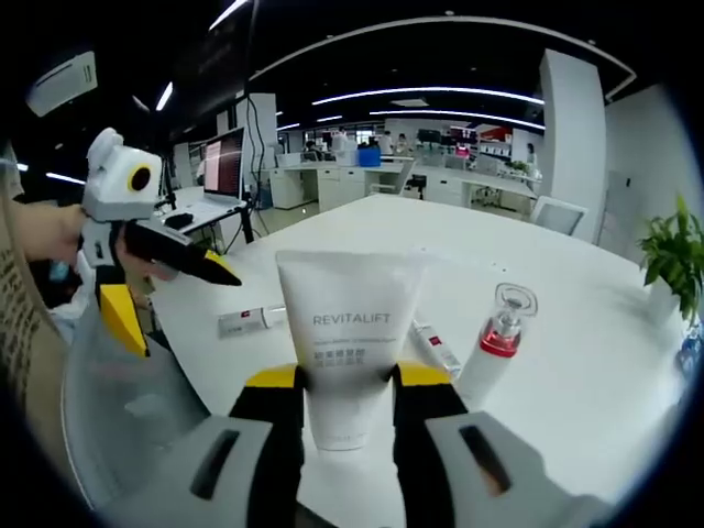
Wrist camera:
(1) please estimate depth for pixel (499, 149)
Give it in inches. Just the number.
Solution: 168.2
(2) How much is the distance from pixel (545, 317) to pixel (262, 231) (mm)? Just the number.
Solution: 3186
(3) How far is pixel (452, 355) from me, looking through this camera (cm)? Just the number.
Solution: 26.1
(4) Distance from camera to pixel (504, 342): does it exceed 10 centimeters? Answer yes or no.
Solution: Yes.
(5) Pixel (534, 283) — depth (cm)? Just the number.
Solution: 42.9
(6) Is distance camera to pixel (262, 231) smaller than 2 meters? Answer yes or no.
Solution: No.
